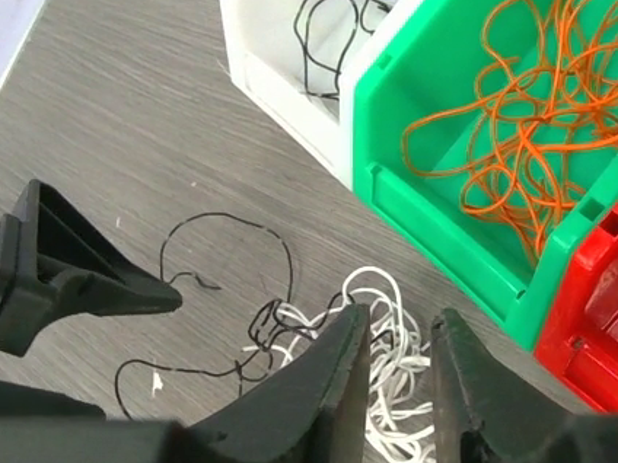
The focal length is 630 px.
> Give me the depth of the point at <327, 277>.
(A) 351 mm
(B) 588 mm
(A)
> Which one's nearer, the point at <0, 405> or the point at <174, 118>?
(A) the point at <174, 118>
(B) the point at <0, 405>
(B)
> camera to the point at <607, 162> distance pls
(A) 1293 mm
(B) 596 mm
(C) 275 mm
(C)
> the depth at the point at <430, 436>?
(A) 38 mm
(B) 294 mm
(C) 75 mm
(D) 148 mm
(B)
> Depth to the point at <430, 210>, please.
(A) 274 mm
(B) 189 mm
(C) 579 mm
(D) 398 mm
(A)
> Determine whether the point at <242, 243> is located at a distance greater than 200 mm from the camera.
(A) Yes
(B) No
(A)
